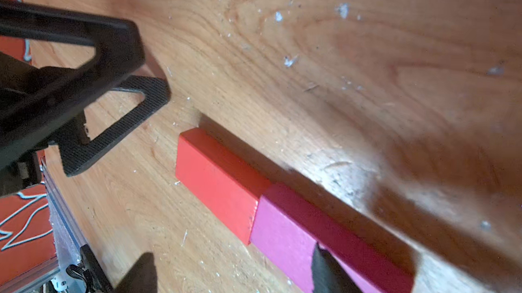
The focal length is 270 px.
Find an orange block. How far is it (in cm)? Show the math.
Location: (227, 184)
Endpoints: (179, 138), (255, 211)
Span in the image = √((255 - 179)² + (211 - 138)²) = 105 px
Physical span ≈ 5.8 cm
Depth = focal length · physical span / span in the image = 270 · 5.8 / 105 = 14.9 cm
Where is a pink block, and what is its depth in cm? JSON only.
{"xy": [290, 223], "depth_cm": 11.5}
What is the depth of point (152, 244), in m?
0.26
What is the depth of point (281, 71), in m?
0.12
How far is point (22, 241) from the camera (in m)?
0.61
